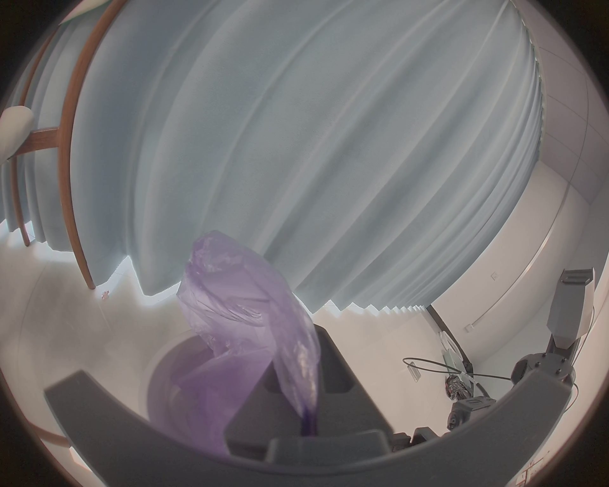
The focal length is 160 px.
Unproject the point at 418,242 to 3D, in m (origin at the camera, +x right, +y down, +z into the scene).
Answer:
(0.447, -0.008, 0.564)

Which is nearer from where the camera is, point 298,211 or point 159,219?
point 159,219

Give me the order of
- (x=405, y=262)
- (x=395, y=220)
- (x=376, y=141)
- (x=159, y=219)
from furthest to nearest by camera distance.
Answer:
(x=405, y=262), (x=395, y=220), (x=376, y=141), (x=159, y=219)

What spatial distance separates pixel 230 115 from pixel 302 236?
27.8 cm

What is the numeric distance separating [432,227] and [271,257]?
1.962 ft

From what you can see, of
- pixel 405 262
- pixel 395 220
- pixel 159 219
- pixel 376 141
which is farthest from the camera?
pixel 405 262

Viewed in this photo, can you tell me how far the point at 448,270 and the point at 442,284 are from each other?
1.144 ft

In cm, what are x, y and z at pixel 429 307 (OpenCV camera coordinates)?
(160.3, 80.9, 171.3)

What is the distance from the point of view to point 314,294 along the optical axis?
571 millimetres

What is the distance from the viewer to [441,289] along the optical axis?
140.5 centimetres

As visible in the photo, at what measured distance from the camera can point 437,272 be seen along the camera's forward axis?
0.962 m

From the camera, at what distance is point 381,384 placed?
1.797 feet

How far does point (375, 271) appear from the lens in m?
0.630

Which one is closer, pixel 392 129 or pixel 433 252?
pixel 392 129

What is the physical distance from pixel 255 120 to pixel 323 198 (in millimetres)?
200

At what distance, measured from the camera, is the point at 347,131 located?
289mm

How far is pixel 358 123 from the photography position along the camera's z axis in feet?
0.922

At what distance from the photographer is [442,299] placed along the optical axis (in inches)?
62.74

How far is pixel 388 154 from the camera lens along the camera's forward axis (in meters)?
0.284

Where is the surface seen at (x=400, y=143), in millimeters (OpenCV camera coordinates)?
(194, -204, 270)

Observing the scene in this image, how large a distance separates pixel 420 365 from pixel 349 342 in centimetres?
63.6

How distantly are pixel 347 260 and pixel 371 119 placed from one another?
1.261 feet

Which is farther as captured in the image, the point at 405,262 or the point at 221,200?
the point at 405,262
